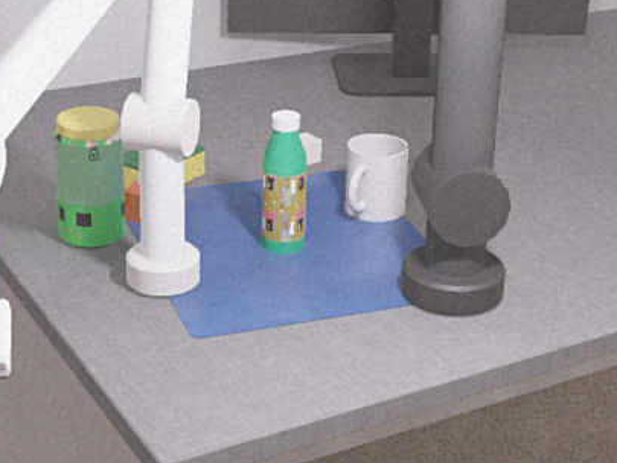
> Which object, the surface at x=543, y=11 or the bottle seen at x=284, y=186, has more distance to the camera?
surface at x=543, y=11
> Please report the distance between the lens and the jar seen at x=90, y=177. In feet, please.
5
> Report the depth value at the surface at x=526, y=26. In feet, please.
7
> How far away from the viewer does the mug seen at x=377, y=177 sit in feet?
5
